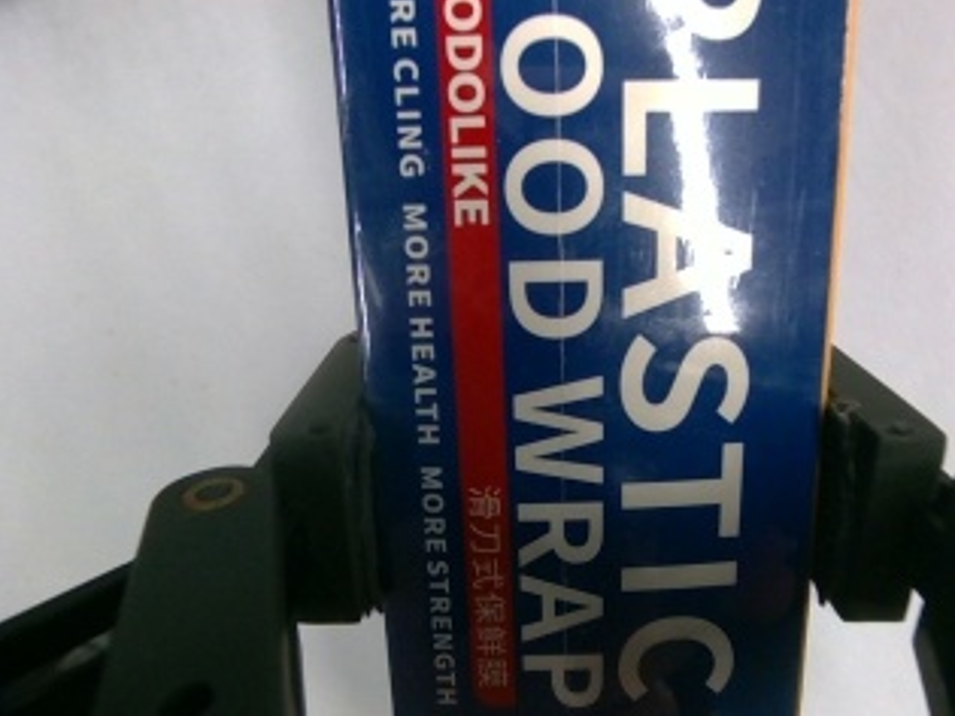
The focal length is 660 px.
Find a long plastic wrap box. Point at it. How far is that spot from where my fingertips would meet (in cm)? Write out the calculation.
Where the fingertips would meet: pixel (593, 402), depth ≈ 11.2 cm
Long plastic wrap box: pixel (589, 292), depth ≈ 7.7 cm
Ahead = object depth - fingertip depth = 7.7 - 11.2 = -3.5 cm
Right of the fingertips ≈ -0.3 cm
Down from the fingertips ≈ -1.5 cm
Straight-line distance = sqrt(ahead^2 + right^2 + down^2) = sqrt((-3.5)^2 + (-0.3)^2 + (-1.5)^2) = 3.8 cm
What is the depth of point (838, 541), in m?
0.08
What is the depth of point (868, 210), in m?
0.22
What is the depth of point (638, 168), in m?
0.07
